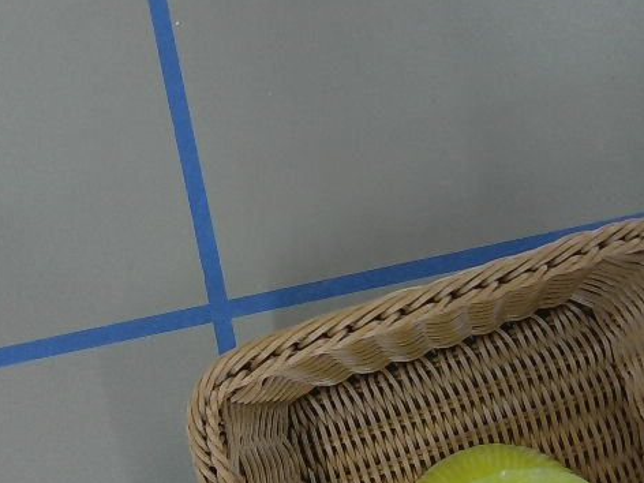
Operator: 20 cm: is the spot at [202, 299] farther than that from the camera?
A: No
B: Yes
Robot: B
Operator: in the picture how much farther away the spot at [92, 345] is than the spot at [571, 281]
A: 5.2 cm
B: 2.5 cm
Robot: A
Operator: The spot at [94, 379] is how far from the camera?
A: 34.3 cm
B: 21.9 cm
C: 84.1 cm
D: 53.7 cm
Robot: A
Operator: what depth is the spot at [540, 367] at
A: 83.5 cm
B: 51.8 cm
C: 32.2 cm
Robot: C
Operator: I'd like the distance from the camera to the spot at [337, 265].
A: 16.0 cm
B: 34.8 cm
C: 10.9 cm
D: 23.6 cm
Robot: B
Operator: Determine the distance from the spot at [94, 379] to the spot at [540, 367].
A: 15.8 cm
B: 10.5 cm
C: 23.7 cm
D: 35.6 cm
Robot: C
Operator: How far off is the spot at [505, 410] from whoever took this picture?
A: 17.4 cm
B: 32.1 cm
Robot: B
